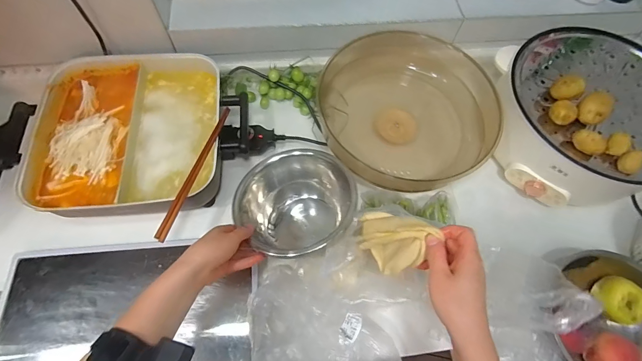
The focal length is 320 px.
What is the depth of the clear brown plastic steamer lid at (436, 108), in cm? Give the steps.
Endpoints: (317, 108), (501, 108)
True span ≈ 37.9 cm
Span in pixels = 501 - 317 = 184 px
Distance = focal length × true span / span in pixels = 320 × 37.9 / 184 = 65.9 cm
